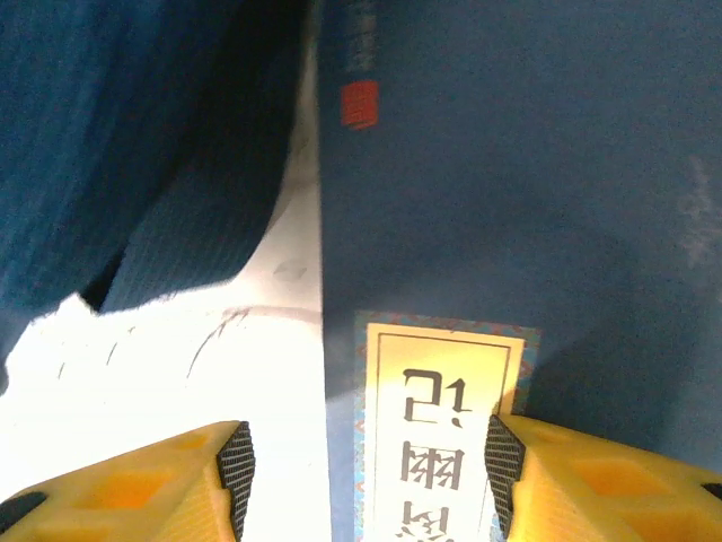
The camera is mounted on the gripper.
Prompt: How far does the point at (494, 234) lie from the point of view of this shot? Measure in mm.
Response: 85

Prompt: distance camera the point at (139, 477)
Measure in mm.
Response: 70

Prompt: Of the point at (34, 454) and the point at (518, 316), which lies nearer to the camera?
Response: point at (518, 316)

